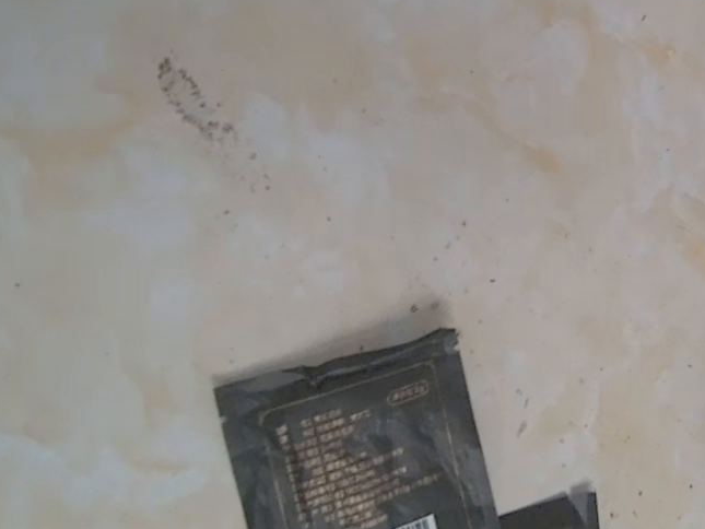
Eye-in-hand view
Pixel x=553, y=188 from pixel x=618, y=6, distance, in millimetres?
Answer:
80
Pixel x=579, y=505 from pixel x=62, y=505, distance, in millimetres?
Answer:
170
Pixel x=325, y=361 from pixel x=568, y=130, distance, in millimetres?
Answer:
124
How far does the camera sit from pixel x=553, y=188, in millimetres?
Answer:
279
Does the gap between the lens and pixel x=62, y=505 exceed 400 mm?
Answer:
No
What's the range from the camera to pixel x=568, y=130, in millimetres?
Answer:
281
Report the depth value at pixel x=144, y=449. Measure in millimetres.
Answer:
256
